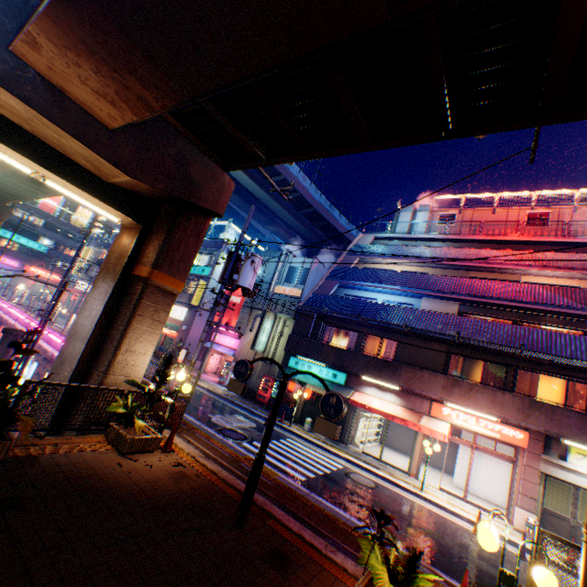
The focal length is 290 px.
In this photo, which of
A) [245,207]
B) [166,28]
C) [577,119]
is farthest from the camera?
[245,207]

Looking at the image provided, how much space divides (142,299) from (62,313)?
41.8 metres

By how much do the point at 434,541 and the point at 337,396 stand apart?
7502 millimetres

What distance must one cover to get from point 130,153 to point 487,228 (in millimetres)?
24824

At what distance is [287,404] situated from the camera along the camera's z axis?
1977cm

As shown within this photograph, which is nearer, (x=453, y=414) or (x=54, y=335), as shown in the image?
(x=453, y=414)

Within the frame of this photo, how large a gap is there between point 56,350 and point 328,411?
17033 mm

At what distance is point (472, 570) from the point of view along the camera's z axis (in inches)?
327

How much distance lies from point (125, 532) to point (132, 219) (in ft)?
27.3

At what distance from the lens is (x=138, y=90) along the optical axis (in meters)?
5.94

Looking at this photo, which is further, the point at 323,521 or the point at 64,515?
the point at 323,521

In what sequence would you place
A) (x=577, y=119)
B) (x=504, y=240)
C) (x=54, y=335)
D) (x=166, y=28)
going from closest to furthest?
(x=166, y=28) < (x=577, y=119) < (x=54, y=335) < (x=504, y=240)

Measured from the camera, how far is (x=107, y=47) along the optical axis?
517cm

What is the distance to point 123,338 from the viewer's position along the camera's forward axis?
9133mm

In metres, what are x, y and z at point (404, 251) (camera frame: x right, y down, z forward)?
(8.76, -3.31, 23.27)

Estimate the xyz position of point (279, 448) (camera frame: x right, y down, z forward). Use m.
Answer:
(-0.65, 7.11, 13.42)

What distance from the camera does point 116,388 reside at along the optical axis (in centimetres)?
845

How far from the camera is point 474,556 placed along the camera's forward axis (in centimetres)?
920

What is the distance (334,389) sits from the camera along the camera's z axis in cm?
1805

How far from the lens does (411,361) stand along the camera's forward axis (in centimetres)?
1706

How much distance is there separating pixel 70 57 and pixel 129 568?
350 inches

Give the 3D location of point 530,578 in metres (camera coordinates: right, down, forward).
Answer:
(4.12, 4.95, 5.11)
